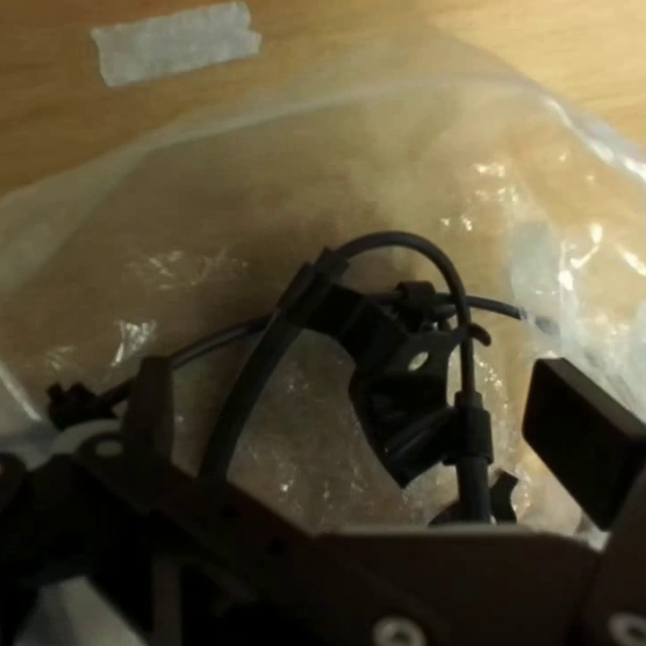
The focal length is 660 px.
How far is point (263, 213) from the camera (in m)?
0.19
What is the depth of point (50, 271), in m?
0.17
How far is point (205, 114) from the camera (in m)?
0.18
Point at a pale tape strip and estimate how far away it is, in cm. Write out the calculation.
Position in the image: (177, 44)
Edge pixels: (98, 60), (251, 28)
Apparent size = sqrt((251 - 98)^2 + (60 - 28)^2) = 156 px
Real size ≈ 4.4 cm
Distance = focal length * real size / apparent size = 660 * 4.4 / 156 = 18.6 cm
